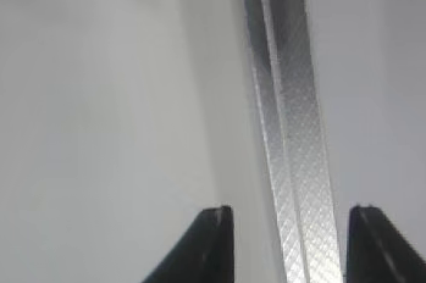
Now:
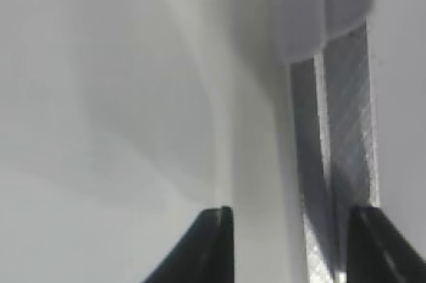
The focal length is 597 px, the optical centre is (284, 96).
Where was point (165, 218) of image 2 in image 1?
[178, 104]
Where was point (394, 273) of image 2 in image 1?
on the gripper
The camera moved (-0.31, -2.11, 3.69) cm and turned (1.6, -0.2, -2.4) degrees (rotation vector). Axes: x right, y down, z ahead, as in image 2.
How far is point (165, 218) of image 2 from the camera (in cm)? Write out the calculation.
Same point in image 1: (178, 104)
Lens distortion: small
Corrected for the turn = (178, 104) rotated by (-1.6, 0.2, 2.4) degrees = (179, 116)
Shift in y = 116 - 218 = -102 px
Pixels from centre = 116 - 96 = 20 px
Depth = (focal length × move down - pixels from centre × move ahead) / shift = (597 × (-2.11) - 20 × 3.69) / (-102) = (-1259.67 - 73.8) / (-102) = -1333.47 / (-102) = 13.1 cm
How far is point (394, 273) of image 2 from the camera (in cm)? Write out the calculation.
Same point in image 1: it moves with the camera, so can't triangulate
Depth by eye ≈ 9.0 cm
